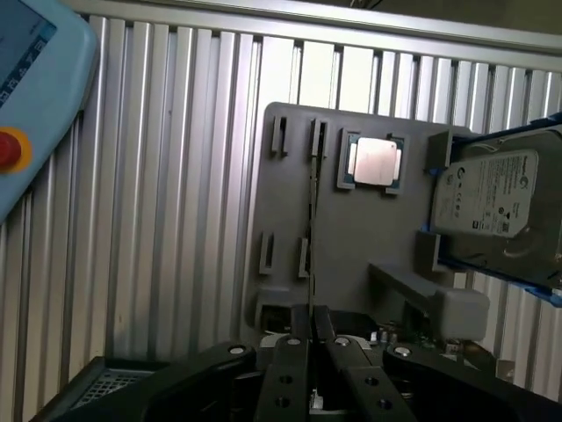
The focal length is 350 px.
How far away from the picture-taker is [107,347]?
1.080 feet

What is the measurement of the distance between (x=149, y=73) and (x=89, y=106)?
0.210 feet

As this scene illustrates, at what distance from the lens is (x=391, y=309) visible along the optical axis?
0.343m

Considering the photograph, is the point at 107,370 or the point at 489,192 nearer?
the point at 489,192

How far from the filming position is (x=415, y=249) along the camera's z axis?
34.2 centimetres

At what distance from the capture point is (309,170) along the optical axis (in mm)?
332

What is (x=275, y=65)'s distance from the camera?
1.088ft

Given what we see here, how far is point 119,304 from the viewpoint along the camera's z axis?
1.076 feet

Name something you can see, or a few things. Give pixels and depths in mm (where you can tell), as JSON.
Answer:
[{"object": "slatted table", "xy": [176, 220], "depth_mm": 329}, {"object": "silver processor", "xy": [375, 163], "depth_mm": 322}, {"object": "silver hard drive", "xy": [495, 198], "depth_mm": 253}, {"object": "red button", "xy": [8, 150]}, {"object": "ram", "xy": [312, 203]}, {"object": "grey holder plate", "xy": [351, 238], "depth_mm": 337}]

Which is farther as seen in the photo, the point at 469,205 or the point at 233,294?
the point at 233,294

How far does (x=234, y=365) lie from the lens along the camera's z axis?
0.095m

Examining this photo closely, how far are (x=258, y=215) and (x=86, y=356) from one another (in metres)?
0.212

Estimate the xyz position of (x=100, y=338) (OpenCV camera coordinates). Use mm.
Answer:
(-171, 117, 327)

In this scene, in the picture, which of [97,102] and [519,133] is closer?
[519,133]

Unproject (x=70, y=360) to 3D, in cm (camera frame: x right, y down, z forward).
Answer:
(-20.0, 13.9, 32.6)

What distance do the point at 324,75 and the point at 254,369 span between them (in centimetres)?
30.1

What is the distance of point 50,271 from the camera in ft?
1.057
